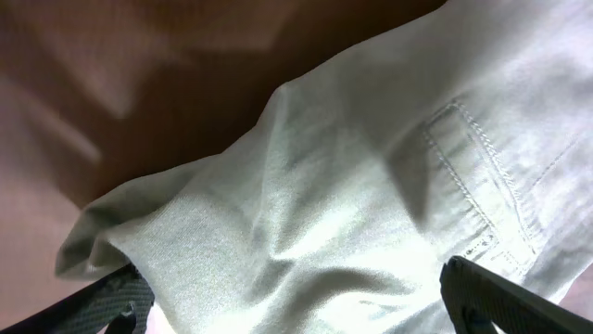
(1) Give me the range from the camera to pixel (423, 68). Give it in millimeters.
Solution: Roughly 124mm.
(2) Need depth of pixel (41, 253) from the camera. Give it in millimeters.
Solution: Roughly 106mm.
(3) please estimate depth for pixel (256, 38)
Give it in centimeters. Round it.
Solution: Roughly 10cm.
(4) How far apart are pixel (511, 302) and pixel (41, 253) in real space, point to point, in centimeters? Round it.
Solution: Roughly 14cm.
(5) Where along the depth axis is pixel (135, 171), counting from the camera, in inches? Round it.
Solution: Roughly 4in.
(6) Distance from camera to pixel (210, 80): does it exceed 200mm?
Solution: No.
